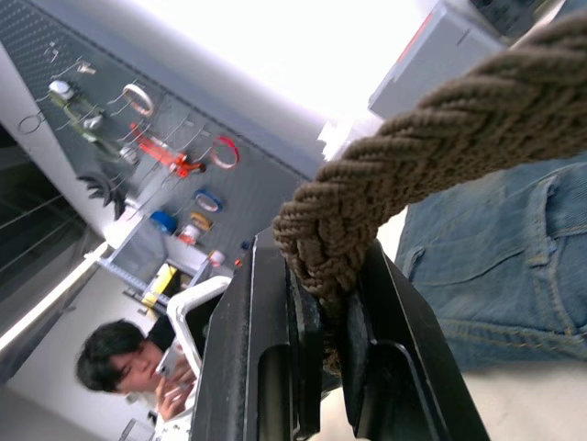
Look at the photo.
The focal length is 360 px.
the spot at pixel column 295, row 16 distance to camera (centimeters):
77.8
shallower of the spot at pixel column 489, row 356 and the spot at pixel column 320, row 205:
spot at pixel column 320, row 205
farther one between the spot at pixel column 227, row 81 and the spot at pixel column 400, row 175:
spot at pixel column 227, row 81
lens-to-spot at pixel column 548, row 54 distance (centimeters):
4.9
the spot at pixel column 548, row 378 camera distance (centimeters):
20.2
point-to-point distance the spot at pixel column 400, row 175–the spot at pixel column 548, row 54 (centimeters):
2.6
